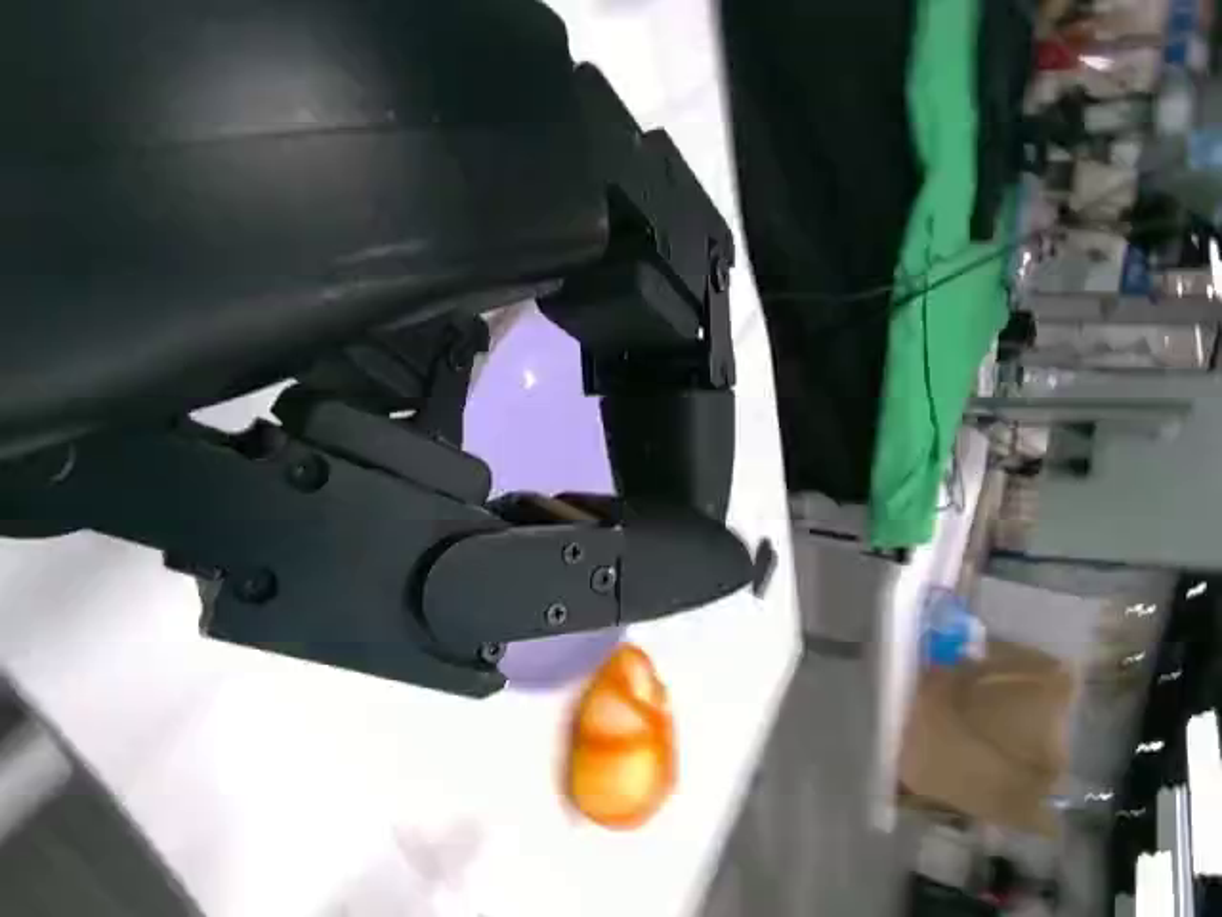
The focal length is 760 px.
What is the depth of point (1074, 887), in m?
4.932
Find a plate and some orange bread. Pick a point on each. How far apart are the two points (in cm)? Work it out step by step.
Plate: pixel (537, 390), depth: about 36.9 cm
Orange bread: pixel (617, 736), depth: about 42.7 cm
Gap in the image plane: about 19.6 cm
Depth gap = 42.7 - 36.9 = 5.8 cm
Straight-line distance = sqrt(gap in the image plane^2 + depth gap^2) = sqrt(19.6^2 + 5.8^2) = 20.4 cm
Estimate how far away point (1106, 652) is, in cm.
512.1
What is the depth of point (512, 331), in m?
0.344
